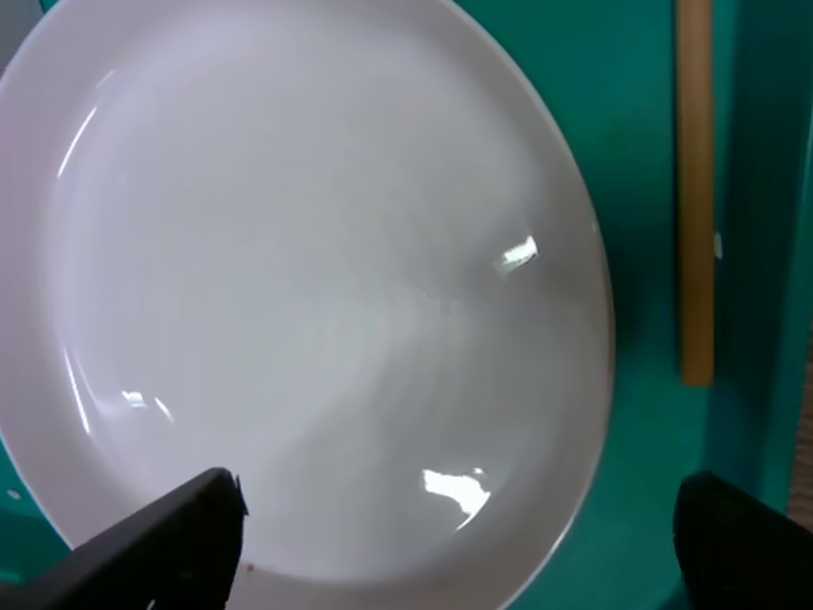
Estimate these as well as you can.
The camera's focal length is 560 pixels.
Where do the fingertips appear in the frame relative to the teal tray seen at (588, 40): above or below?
Below.
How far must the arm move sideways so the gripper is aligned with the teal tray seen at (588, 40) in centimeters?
2.9 cm right.
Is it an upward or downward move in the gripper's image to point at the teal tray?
Up.
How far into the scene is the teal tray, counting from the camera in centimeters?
12.6 cm.
